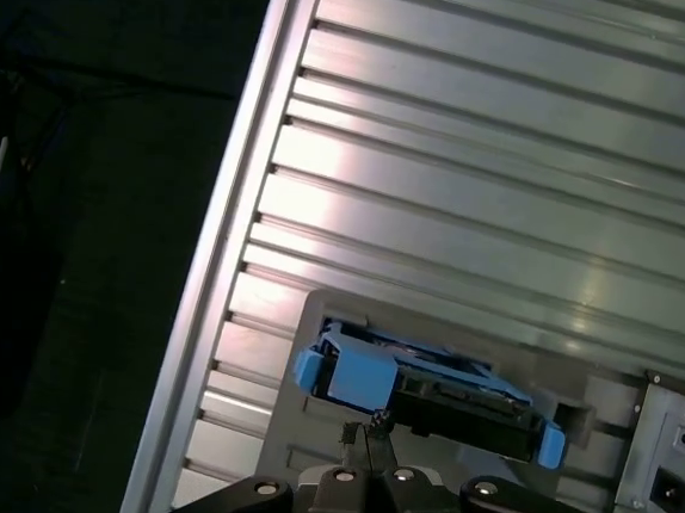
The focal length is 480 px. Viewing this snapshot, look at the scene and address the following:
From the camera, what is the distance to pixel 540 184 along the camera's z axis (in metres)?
0.36

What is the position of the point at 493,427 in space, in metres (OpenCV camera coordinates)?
(0.065, 0.074, 0.205)

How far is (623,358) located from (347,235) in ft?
0.74

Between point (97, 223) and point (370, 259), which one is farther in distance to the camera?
point (97, 223)

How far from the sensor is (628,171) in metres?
0.36

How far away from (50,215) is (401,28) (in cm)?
113.4

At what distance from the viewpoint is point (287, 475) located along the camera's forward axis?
339mm

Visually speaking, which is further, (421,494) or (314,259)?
(314,259)

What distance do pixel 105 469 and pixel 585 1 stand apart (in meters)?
1.32

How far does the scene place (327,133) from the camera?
36.8 cm

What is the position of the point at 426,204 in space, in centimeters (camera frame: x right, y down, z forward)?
(6.4, -4.0, 36.3)

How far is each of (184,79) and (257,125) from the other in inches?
37.21

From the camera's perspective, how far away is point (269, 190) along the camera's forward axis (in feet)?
1.21

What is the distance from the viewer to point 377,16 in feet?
1.21

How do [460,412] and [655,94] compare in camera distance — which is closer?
[460,412]

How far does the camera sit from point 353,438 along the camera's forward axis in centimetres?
15.7

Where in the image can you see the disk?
(432,384)

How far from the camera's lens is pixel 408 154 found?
365 millimetres
